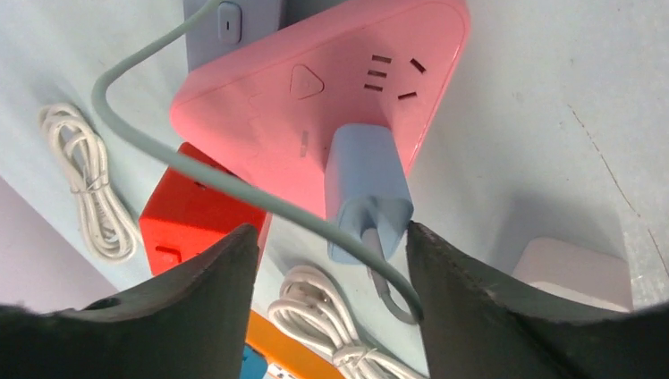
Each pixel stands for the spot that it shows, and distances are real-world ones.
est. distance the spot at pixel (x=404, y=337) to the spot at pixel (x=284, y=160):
8.7 inches
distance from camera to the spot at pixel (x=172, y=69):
9.9 inches
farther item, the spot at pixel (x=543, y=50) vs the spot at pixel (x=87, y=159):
the spot at pixel (x=87, y=159)
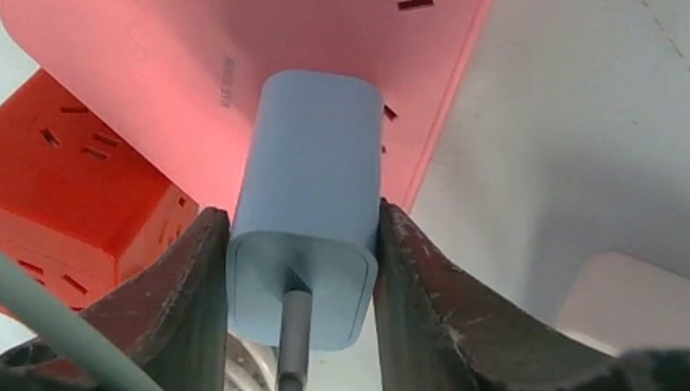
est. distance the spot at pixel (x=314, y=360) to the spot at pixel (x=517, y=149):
6.2 inches
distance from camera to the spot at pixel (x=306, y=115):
5.8 inches
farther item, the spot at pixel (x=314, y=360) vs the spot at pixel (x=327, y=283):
the spot at pixel (x=314, y=360)
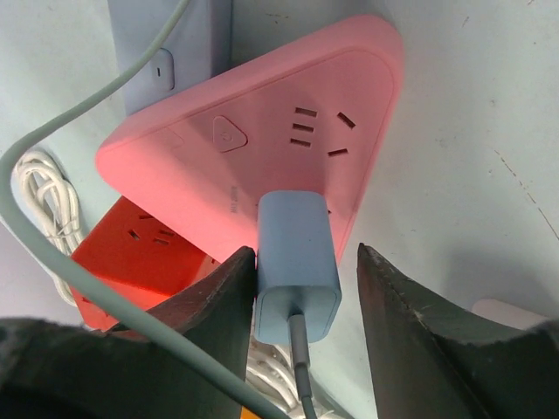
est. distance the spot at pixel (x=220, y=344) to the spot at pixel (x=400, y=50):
4.4 inches
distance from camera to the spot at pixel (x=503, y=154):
5.4 inches
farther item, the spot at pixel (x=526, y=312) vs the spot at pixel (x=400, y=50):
the spot at pixel (x=526, y=312)
